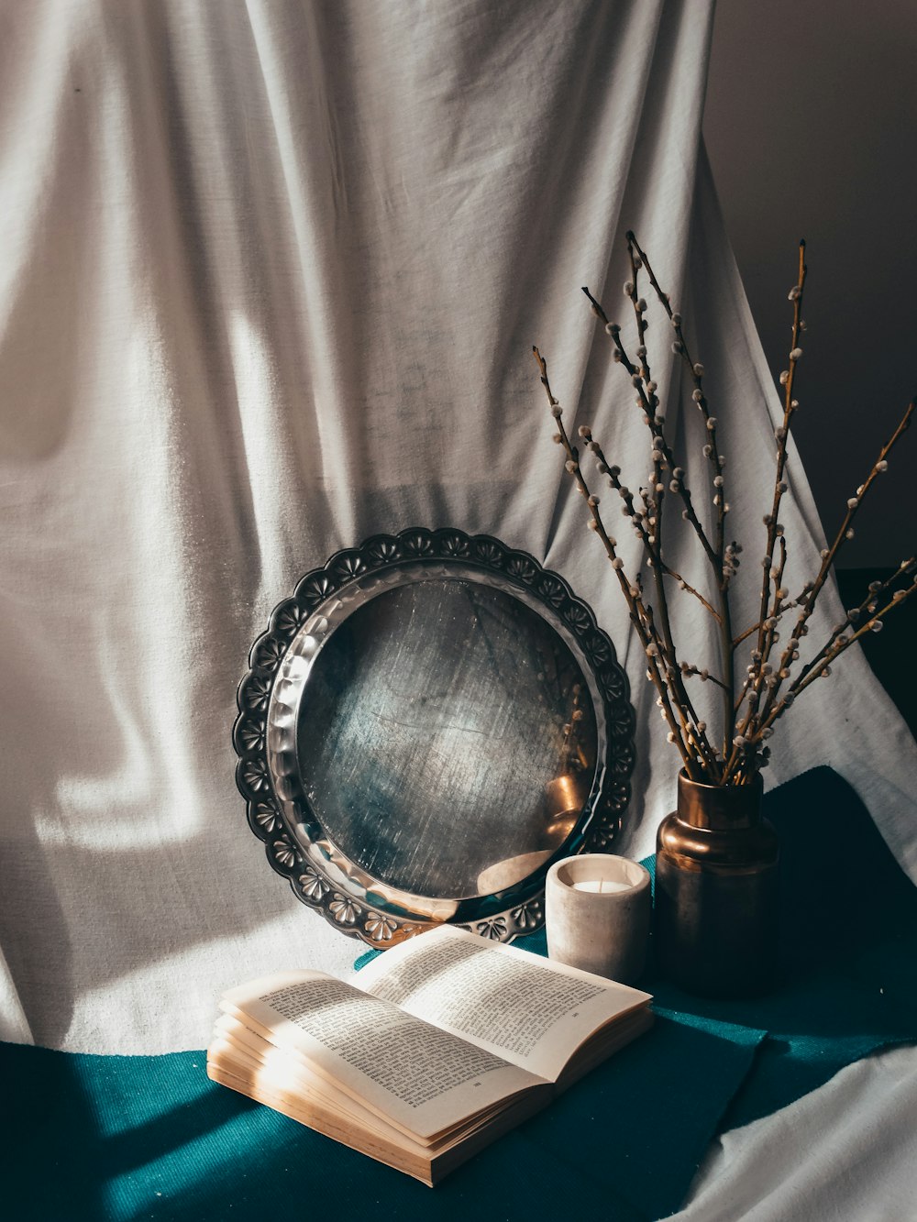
The 3D distance between the book page at (377, 1051) and the book right page at (499, 996) comes to 11.2 cm.
The pussy willow branch at (719, 491) sits 109.5 cm from the camera.
In terms of distance to the camera, between the spot at pixel (842, 87) and the book right page at (499, 996) the larger belongs to the spot at pixel (842, 87).
The picture puts the open book at a depth of 101.8 cm.
In camera coordinates, the ceramic candle holder has a depth of 111.3 cm.
Weighing the spot at pixel (395, 840) against the book page at (377, 1051) for camera distance, the nearer is the book page at (377, 1051).
In this image, the depth of the brass vase is roughly 110.7 cm.
The picture puts the spot at pixel (849, 366) at a depth of 148.7 cm.
